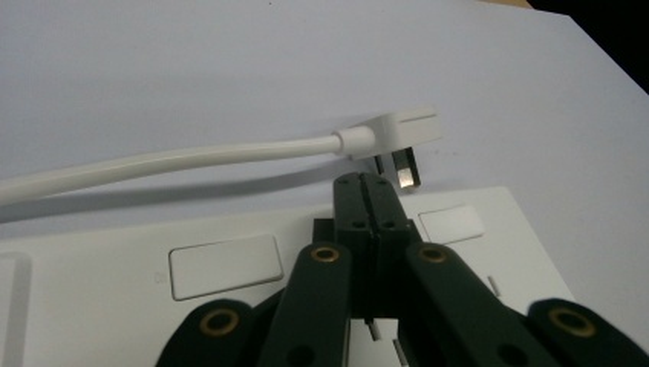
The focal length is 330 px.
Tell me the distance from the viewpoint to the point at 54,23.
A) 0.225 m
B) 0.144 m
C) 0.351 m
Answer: B) 0.144 m
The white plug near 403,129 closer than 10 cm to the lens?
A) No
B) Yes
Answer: A) No
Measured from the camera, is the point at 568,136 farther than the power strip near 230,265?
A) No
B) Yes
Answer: B) Yes
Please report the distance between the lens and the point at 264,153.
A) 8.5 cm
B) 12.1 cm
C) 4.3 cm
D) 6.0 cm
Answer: B) 12.1 cm
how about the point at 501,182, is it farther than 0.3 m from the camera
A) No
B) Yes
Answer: A) No
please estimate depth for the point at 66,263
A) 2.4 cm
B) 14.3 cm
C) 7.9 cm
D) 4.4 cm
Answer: C) 7.9 cm
